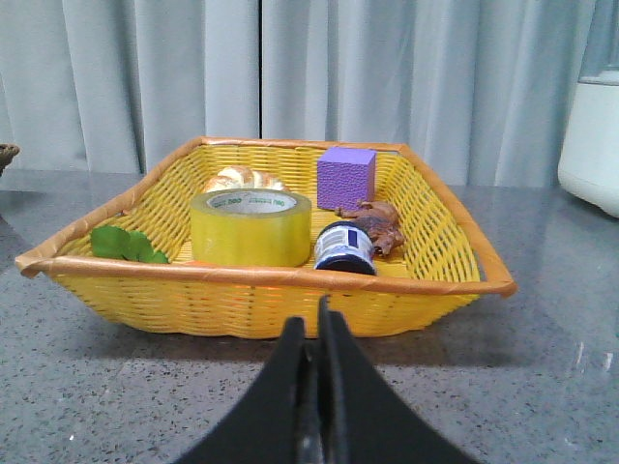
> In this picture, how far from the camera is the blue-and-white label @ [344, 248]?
33.9 cm
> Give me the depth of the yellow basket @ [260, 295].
27.7 cm
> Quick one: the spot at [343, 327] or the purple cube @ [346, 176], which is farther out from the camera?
the purple cube @ [346, 176]
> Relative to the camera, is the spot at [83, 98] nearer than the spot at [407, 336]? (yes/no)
no
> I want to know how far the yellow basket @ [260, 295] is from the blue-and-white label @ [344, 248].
8.6 cm
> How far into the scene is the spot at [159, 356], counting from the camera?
30.4 cm
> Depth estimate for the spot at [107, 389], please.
27.2 cm
